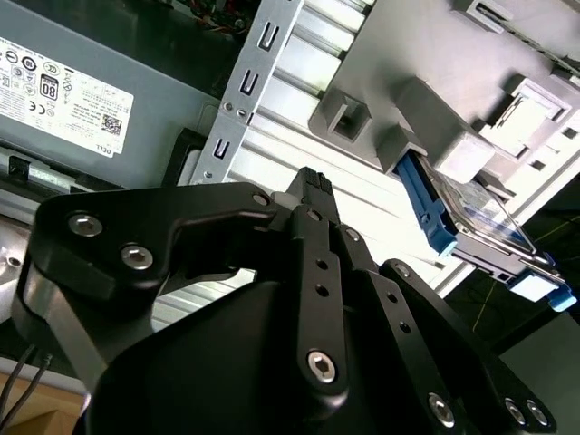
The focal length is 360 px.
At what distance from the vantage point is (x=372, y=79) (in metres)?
0.325

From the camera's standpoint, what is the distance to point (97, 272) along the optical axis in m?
0.066

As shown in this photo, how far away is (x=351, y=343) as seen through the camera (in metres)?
0.084

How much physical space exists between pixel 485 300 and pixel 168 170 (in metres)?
1.754

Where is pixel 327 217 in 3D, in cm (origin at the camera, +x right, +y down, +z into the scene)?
(1.4, 0.1, 12.8)

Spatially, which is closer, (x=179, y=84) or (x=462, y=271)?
(x=179, y=84)

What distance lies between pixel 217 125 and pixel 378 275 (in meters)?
0.117

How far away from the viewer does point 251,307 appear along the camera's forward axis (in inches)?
3.19

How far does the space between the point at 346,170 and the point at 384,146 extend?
0.049m

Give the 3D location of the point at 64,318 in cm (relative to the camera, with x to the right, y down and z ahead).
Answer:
(-4.4, 2.0, 6.9)

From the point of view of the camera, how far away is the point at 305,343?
6.7 centimetres

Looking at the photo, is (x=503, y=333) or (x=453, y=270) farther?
(x=503, y=333)

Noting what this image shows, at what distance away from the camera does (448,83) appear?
1.059ft

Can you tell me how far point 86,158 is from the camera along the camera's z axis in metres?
0.209

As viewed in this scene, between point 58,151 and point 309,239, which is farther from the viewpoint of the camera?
point 58,151

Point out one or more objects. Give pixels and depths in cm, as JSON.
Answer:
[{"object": "disk", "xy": [471, 222], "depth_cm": 25.2}, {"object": "grey fixture", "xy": [426, 63], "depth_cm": 31.6}]

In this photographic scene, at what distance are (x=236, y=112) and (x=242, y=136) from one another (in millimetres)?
13

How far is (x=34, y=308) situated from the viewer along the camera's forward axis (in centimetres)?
7.6
